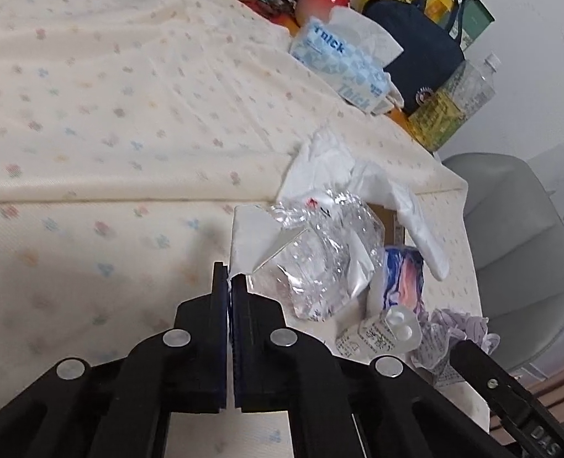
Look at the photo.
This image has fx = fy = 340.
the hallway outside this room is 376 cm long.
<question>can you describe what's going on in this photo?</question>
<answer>a black gripper is holding something thin and white above a table covered with a pale cloth. crumpled clear plastic, white tissue-like pieces and other bits of packaging are piled near the table's edge. further back there's a blue and white packet, a dark bag and a clear bottle, with a grey chair off to the right.</answer>
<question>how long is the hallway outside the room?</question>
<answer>the hallway is 376 cm long.</answer>
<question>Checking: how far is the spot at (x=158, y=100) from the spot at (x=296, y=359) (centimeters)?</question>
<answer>19.8 centimeters</answer>
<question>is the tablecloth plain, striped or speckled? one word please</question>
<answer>speckled</answer>
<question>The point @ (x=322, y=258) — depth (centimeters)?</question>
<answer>19.0 centimeters</answer>
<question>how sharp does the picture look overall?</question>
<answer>it's a bit soft, with fine details looking slightly smudged.</answer>
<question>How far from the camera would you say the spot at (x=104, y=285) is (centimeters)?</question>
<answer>13.3 centimeters</answer>
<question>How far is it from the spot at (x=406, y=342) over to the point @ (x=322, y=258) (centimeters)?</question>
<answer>7.5 centimeters</answer>
